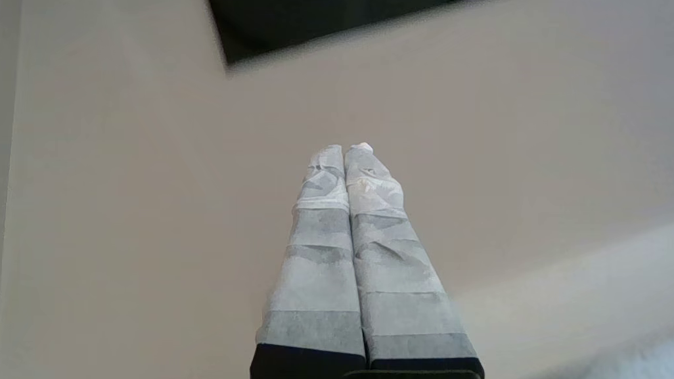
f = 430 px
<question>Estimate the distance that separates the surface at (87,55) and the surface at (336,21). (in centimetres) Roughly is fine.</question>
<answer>Just about 21 cm.</answer>
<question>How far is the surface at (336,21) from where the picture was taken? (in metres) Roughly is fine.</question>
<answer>That's 0.37 m.</answer>
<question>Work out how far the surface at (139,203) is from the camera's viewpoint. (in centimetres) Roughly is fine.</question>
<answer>The surface at (139,203) sits about 28 cm away.</answer>
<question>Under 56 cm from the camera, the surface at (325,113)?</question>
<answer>Yes</answer>
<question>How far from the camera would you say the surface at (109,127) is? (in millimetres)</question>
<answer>It's roughly 311 mm from the lens.</answer>
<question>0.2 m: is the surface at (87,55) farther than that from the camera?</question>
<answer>Yes</answer>
